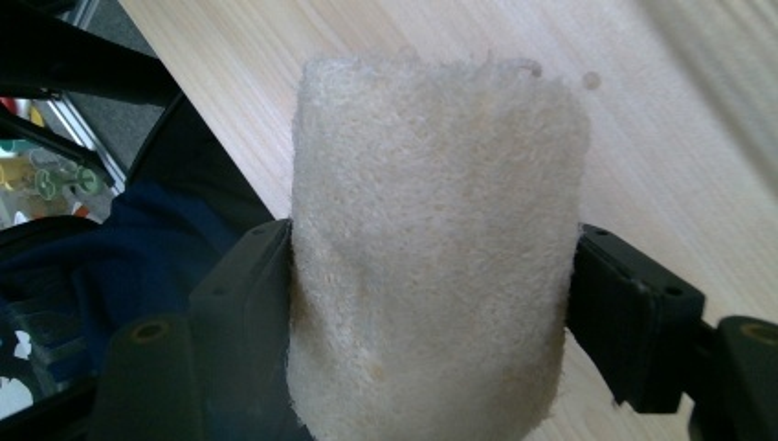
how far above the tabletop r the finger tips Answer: About 6.5 centimeters.
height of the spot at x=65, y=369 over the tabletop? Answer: About 2.3 centimeters.
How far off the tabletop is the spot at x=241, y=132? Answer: About 0.0 centimeters.
